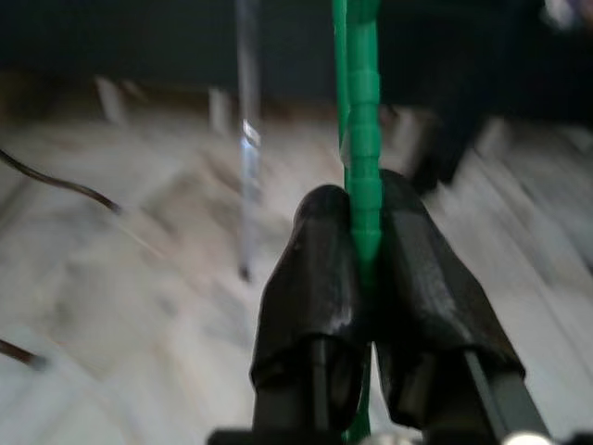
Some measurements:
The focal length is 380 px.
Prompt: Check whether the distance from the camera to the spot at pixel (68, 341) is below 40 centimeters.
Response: No

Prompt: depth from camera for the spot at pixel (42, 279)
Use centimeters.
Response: 90.5 centimeters

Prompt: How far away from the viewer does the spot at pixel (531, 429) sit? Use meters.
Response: 0.061 meters

